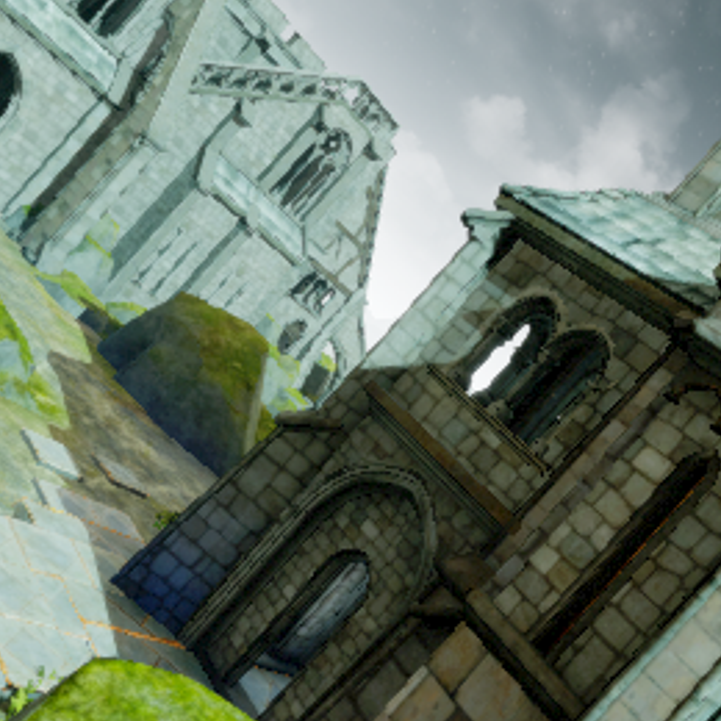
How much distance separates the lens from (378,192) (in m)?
47.5

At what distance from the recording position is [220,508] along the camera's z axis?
44.7ft

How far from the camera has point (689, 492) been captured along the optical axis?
8.89m

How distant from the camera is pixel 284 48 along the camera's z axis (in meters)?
39.1

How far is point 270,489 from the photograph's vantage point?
44.6ft

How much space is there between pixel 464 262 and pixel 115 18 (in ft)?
86.0

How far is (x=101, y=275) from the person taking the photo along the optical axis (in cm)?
3183

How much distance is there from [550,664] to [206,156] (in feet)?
103

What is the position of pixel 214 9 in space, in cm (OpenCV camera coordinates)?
(-506, -1238, 3159)

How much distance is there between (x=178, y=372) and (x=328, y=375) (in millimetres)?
31450

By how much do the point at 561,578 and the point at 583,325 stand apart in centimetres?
458

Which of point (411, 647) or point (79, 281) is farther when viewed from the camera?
point (79, 281)

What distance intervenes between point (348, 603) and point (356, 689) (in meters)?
5.97

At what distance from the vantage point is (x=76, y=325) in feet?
89.5

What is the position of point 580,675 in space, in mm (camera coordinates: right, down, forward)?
(2048, 2900, 8091)

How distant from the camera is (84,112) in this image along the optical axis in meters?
32.3

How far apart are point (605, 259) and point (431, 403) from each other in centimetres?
322

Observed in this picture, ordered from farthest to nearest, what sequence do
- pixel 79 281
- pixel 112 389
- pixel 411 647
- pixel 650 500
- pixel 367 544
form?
pixel 79 281 → pixel 112 389 → pixel 367 544 → pixel 411 647 → pixel 650 500

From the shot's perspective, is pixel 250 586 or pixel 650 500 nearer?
pixel 650 500

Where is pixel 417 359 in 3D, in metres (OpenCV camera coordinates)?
(0.90, -0.02, 13.48)

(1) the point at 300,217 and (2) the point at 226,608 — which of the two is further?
(1) the point at 300,217

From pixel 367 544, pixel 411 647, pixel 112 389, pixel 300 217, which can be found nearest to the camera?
pixel 411 647

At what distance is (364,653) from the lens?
1105cm
